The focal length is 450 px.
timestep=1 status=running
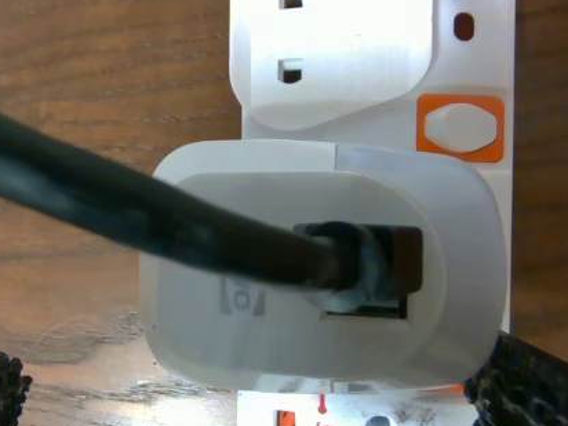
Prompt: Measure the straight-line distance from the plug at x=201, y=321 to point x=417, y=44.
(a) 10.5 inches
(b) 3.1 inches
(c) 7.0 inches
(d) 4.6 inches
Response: b

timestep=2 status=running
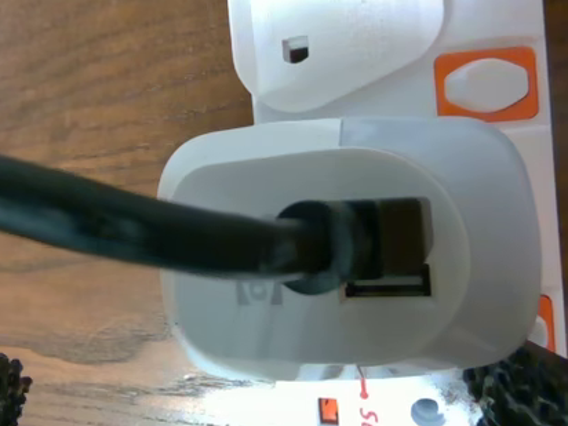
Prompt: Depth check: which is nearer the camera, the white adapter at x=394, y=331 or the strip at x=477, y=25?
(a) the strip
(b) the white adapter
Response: b

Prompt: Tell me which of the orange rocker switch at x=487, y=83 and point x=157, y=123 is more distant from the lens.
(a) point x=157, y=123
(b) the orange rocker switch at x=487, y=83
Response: a

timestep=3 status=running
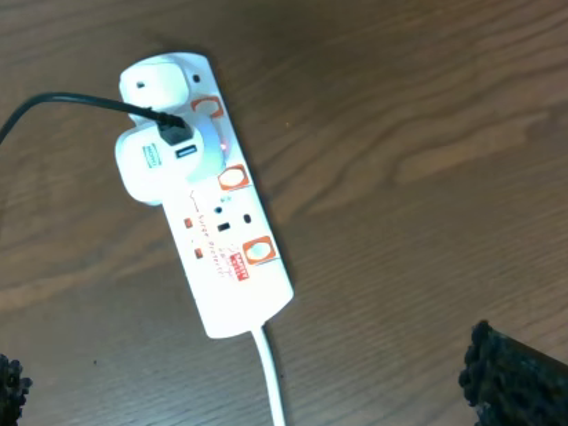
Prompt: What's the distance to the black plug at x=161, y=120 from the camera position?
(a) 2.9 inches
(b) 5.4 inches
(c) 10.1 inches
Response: c

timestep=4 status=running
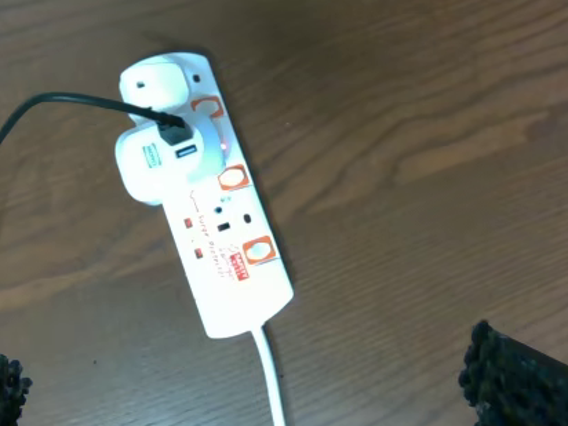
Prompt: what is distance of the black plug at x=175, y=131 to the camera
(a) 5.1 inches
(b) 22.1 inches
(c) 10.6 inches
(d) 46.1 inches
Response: c

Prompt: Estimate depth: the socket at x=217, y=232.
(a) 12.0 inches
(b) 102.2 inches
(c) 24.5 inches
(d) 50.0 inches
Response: a

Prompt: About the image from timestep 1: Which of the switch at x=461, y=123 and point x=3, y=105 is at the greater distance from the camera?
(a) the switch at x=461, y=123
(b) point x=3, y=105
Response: b

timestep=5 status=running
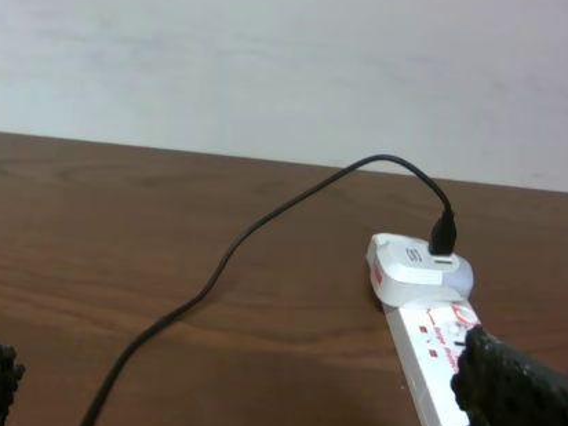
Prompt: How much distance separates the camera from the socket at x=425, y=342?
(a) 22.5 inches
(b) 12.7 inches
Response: b

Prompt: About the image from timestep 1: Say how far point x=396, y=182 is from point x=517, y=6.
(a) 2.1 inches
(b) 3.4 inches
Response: b

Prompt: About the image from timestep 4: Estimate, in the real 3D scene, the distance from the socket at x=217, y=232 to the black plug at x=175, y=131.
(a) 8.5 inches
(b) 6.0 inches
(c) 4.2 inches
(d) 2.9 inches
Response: d

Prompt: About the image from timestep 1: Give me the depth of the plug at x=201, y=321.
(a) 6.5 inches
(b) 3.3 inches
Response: b

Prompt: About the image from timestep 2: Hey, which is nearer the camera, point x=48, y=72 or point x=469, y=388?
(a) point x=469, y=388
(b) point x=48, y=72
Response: a

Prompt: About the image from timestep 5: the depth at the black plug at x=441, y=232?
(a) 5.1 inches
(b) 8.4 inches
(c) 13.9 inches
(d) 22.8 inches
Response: c

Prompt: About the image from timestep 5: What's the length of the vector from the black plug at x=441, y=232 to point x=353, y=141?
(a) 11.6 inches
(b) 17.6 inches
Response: a

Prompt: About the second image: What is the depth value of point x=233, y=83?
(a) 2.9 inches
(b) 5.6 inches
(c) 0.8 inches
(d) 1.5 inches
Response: b

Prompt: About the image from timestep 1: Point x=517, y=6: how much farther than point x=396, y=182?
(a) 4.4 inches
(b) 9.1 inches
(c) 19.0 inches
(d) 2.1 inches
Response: d

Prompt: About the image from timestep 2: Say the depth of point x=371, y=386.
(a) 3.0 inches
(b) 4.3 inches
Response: b

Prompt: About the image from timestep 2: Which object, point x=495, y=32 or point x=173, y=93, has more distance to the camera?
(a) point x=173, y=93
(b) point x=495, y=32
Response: a

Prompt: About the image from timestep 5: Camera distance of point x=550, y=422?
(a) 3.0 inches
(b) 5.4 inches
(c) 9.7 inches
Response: a

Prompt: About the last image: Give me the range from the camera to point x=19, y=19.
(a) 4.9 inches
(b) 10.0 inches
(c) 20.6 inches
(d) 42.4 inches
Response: c

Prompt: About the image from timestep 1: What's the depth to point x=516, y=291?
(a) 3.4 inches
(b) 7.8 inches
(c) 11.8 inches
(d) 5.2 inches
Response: d

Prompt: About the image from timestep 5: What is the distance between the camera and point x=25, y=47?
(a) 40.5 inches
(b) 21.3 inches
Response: b

